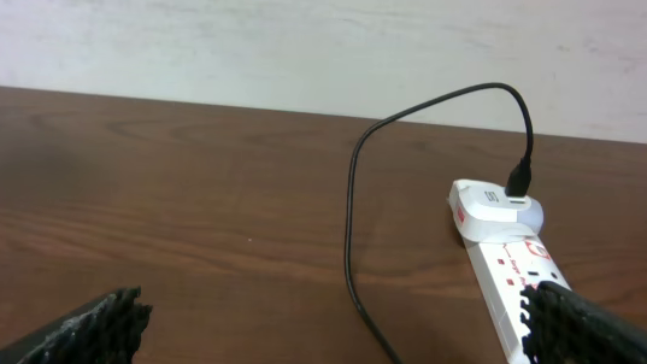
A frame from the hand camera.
As the crow flies, the spot at [580, 263] to the socket near [504, 265] is 4.3 in.
Seen from the camera, the spot at [289, 176] lies further off than the spot at [319, 311] by about 6.2 in.
Of the two, the spot at [537, 297] and the socket near [504, 265], the one nearest the camera is the spot at [537, 297].
